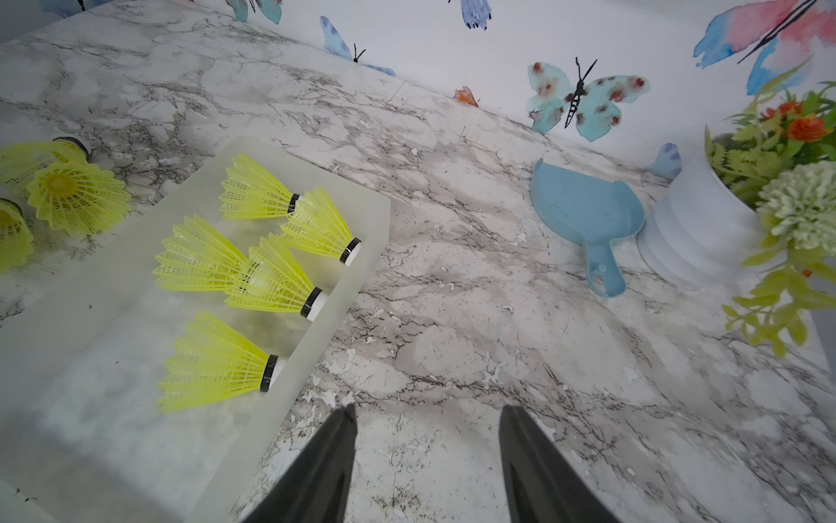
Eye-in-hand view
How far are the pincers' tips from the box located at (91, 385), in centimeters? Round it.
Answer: Looks like 28 centimeters.
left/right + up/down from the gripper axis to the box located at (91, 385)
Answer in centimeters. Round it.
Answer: Move the gripper 25 centimeters to the left and 9 centimeters down.
